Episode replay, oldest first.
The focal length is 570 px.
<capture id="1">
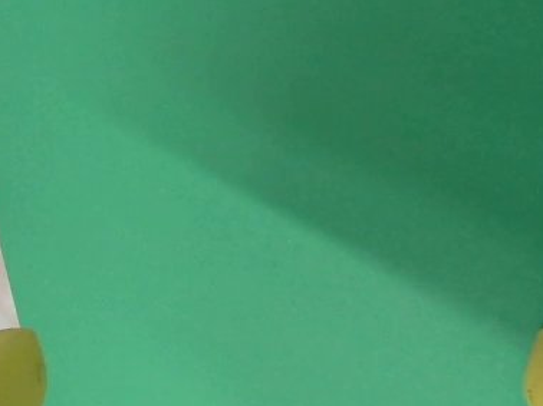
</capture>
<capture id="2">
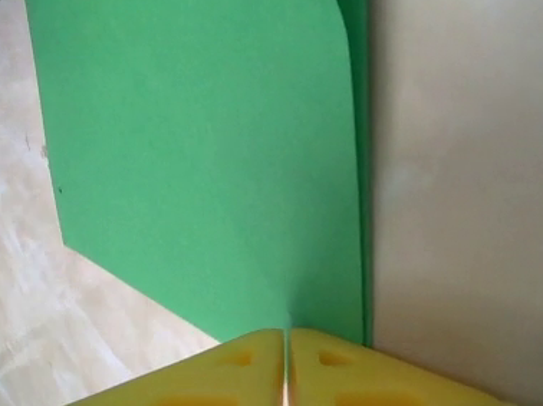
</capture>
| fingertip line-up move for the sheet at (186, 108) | Left by 0.018 m, up by 0.036 m. |
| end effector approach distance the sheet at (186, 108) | 0.020 m. |
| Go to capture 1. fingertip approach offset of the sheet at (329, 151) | 0.025 m. |
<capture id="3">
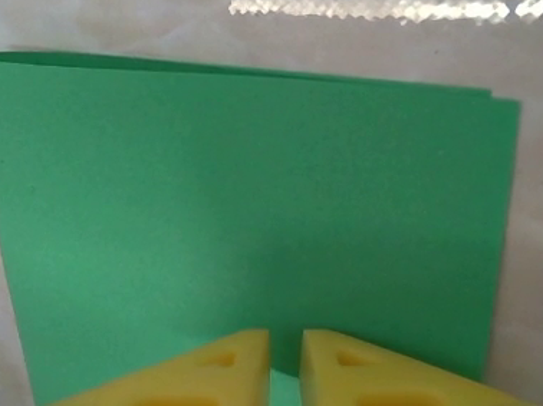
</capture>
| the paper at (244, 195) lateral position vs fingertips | Left by 0.007 m. |
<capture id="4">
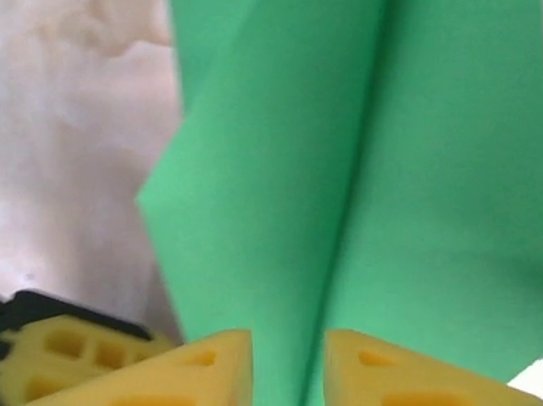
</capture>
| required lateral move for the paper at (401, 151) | Right. |
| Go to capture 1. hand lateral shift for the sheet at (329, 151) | Right by 0.007 m. |
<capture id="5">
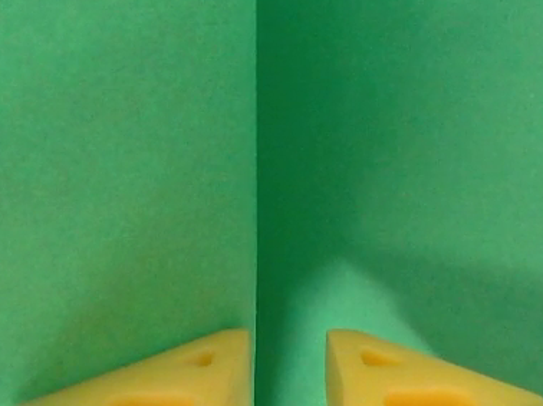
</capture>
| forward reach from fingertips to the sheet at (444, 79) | 0.016 m. |
